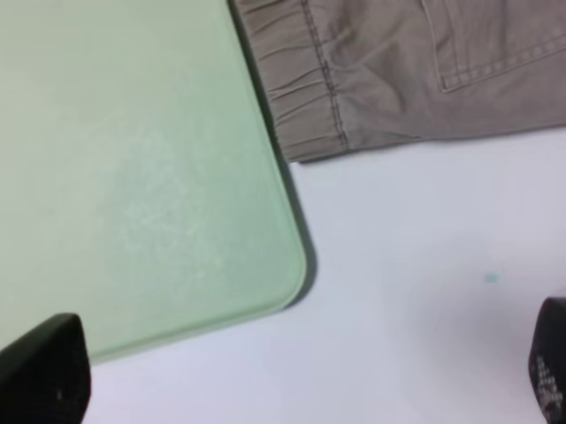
From the lens, the point at (273, 69) is about 14.2 in away.
The 3D distance between the point at (354, 61) and the point at (452, 344) comes to 7.9 in.
The estimated depth of the gathered waistband at pixel (302, 97) from the camera is 13.9 in.
